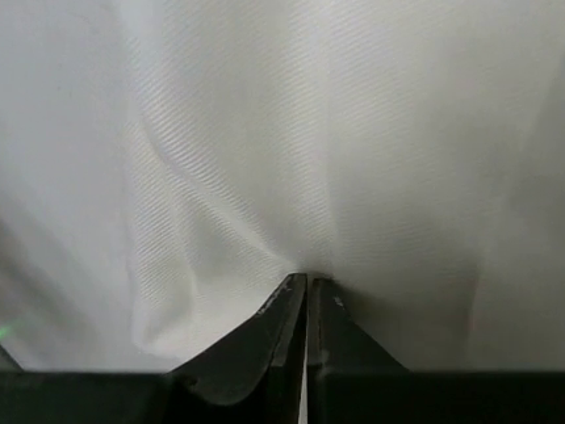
### what is the distance from camera to the surface at <224, 88> minus the distance to the surface at <455, 1>
Roughly is fine. Say it as you would aloud.
Five centimetres.

### Which has the lower depth value, the surface at <305, 109> or the surface at <185, 151>?
The surface at <305, 109>.

### Which one's nearer, the surface at <564, 257> or the surface at <175, 43>?
The surface at <564, 257>.

### distance from camera to the surface at <459, 213>? Roughly is fine. Say it as you would aloud.
Twelve centimetres.

### How far do you reckon the surface at <305, 109> is from the surface at <455, 1>? Roughly is fine. Say it as you would aloud.
Five centimetres.

### Distance between the surface at <224, 88> and the surface at <459, 213> please
Roughly is fine. Say it as you would aloud.
Eight centimetres.

